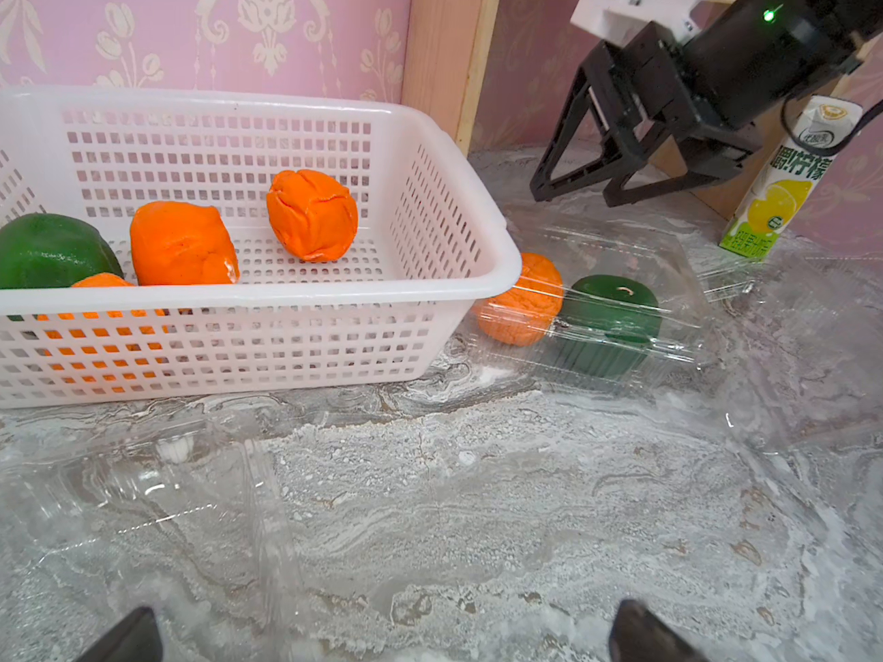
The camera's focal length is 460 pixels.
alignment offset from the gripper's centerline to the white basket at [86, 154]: left 0.248 m, then up 0.062 m
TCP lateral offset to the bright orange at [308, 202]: left 0.064 m
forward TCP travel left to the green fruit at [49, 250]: 0.218 m
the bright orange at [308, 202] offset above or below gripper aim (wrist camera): up 0.029 m
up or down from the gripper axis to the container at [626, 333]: down
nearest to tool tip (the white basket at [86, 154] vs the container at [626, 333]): the container
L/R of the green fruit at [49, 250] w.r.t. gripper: left
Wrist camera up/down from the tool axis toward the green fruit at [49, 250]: up
